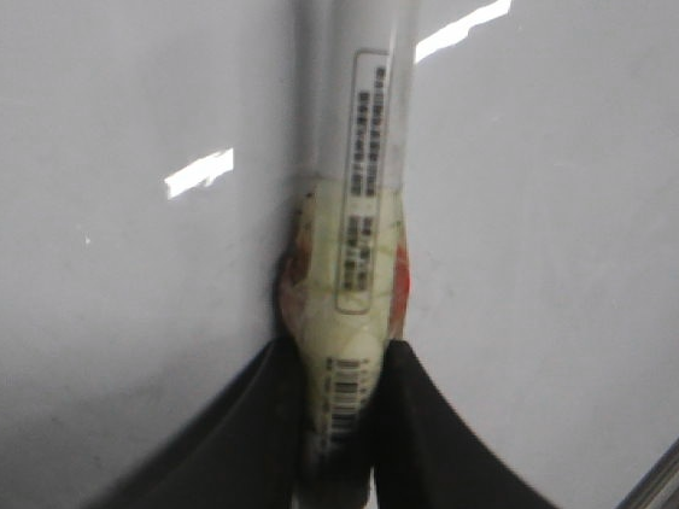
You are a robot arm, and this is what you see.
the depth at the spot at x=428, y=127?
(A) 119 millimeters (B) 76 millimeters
A
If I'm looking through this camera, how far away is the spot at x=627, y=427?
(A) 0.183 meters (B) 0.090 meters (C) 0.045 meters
A
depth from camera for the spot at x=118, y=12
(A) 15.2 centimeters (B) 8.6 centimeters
B
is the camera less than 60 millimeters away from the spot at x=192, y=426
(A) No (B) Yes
A
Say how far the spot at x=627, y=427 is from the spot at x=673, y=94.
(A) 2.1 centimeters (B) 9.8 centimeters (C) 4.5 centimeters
B
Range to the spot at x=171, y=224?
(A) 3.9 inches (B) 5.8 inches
A
